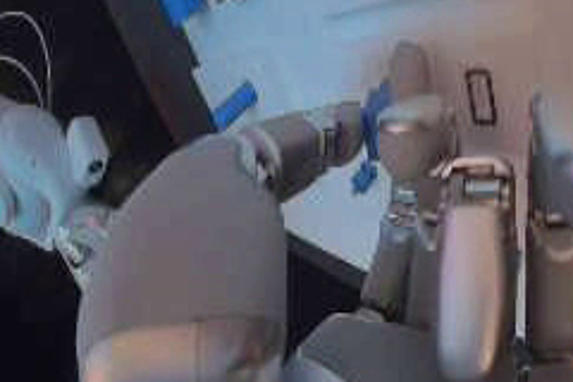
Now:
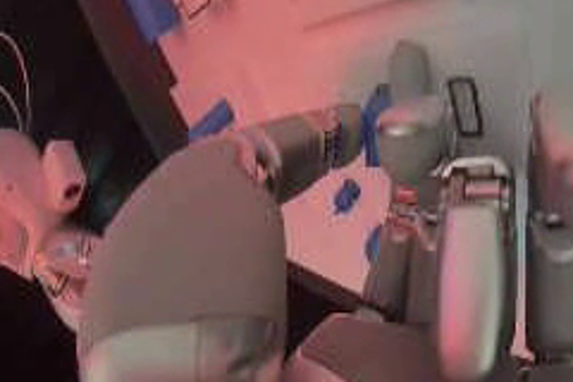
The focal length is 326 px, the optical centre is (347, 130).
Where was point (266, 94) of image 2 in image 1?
[289, 79]
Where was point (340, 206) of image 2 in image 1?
[357, 187]
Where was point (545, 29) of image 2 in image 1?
[556, 30]
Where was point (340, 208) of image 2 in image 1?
[357, 189]
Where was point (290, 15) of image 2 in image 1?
[317, 5]
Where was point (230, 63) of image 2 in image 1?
[255, 48]
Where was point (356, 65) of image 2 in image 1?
[380, 55]
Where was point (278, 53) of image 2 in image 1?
[304, 40]
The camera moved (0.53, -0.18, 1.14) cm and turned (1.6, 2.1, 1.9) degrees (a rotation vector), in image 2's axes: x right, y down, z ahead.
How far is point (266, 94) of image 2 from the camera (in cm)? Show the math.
In image 1: (289, 79)
Lens distortion: too large to triangulate
Depth ≈ 22.4 cm
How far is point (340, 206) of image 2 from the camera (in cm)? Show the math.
In image 1: (357, 187)
Lens distortion: too large to triangulate
Depth ≈ 21.1 cm
